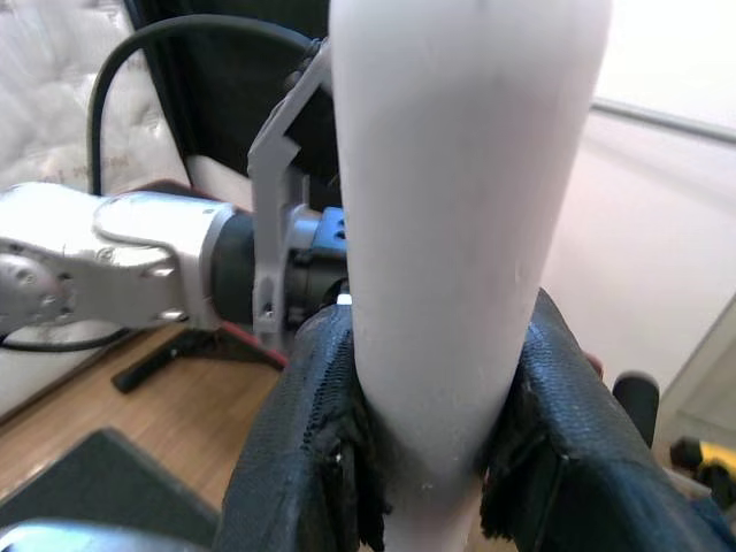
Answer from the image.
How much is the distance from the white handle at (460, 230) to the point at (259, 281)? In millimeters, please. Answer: It comes to 139 millimeters.
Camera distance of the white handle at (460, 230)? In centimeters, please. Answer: Close to 5.7 centimeters.
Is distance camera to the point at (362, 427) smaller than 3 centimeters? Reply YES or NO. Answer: NO
